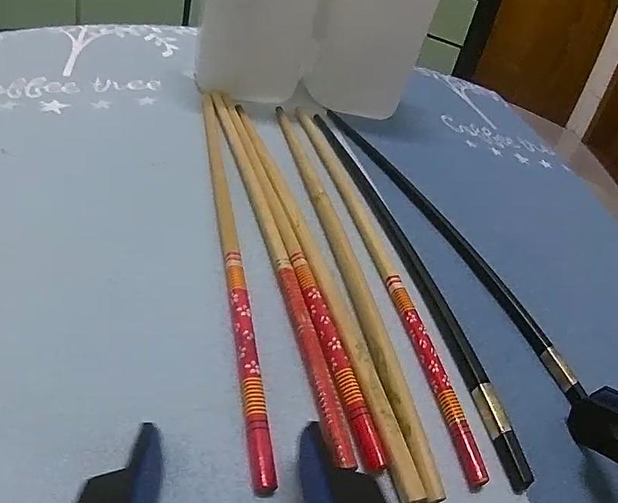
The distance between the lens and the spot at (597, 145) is 241.3 cm.
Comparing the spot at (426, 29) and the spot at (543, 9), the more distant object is the spot at (543, 9).
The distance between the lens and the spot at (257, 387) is 13.5 cm.
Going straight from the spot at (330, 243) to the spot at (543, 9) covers 263.2 cm.
